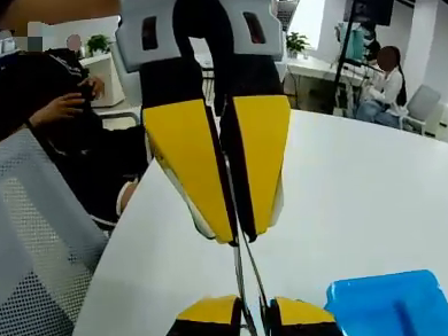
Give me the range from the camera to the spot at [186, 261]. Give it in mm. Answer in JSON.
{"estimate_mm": 238}
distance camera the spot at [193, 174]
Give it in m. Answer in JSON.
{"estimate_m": 0.072}
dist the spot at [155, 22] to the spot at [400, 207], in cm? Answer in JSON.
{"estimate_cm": 41.5}
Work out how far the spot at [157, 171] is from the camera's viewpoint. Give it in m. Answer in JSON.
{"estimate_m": 0.382}
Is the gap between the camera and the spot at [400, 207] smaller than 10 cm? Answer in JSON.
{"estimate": false}
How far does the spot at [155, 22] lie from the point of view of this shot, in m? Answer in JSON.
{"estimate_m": 0.091}
